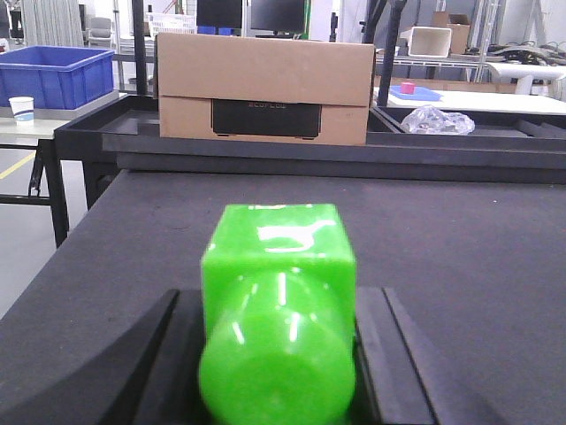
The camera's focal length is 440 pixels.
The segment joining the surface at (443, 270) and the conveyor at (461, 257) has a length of 6.1 cm.
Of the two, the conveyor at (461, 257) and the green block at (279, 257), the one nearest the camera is the green block.
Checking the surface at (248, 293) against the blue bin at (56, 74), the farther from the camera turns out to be the blue bin at (56, 74).
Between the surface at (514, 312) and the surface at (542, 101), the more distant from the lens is the surface at (542, 101).
